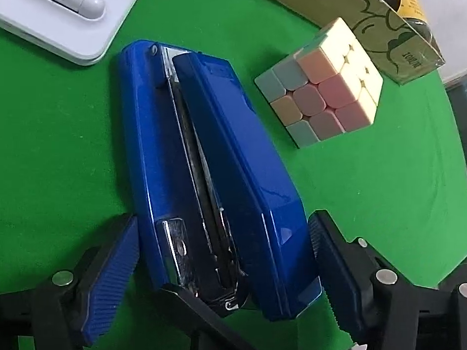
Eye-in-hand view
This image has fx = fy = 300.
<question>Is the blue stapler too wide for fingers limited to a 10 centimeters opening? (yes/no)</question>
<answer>No</answer>
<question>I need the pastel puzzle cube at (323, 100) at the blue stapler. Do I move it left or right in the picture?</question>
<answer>Left</answer>
